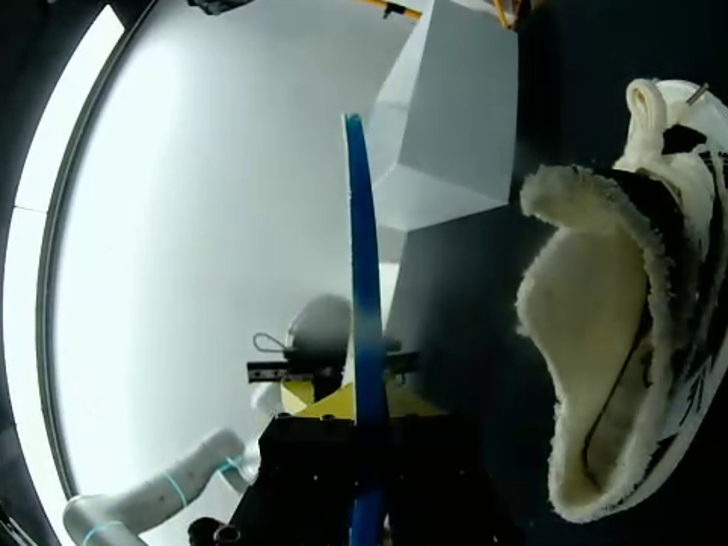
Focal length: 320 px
The distance from the camera to the spot at (139, 412) is 1.30 m.
Along the camera's viewing axis, the spot at (168, 401) is 1.34 m out.
The Euclidean distance from the spot at (289, 64) to the spot at (139, 412) measures 2.03 m.
The depth at the spot at (101, 217) is 1.25 m.
Relative to the camera, the spot at (210, 353) sits at a depth of 1.39 m.
The z-distance from the camera to the spot at (239, 232) is 1.41 m.
